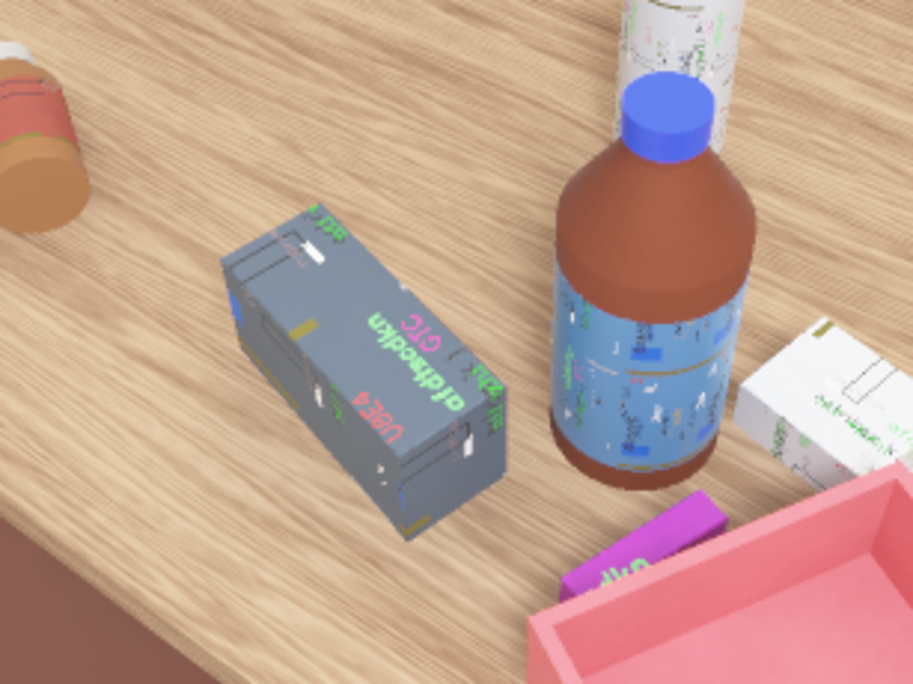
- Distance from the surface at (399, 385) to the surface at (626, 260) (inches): 4.2
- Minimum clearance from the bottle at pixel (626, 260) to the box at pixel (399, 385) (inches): 1.0
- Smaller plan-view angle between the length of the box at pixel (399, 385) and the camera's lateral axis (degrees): 52
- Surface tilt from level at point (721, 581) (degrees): 90
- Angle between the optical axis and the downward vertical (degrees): 38
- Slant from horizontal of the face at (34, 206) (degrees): 90
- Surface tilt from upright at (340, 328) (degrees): 90
